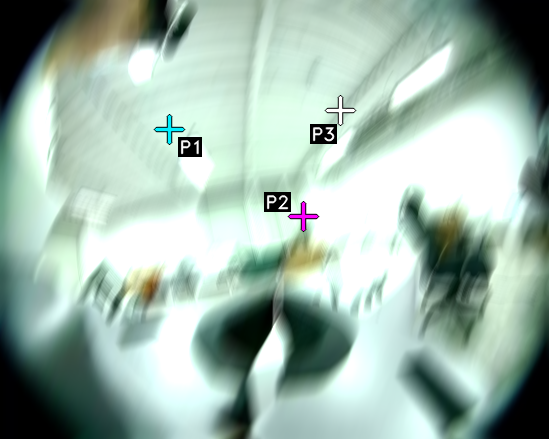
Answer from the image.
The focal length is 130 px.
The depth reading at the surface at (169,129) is 1.43 m.
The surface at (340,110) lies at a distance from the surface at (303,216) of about 3.30 m.
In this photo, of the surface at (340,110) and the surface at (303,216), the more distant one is the surface at (303,216).
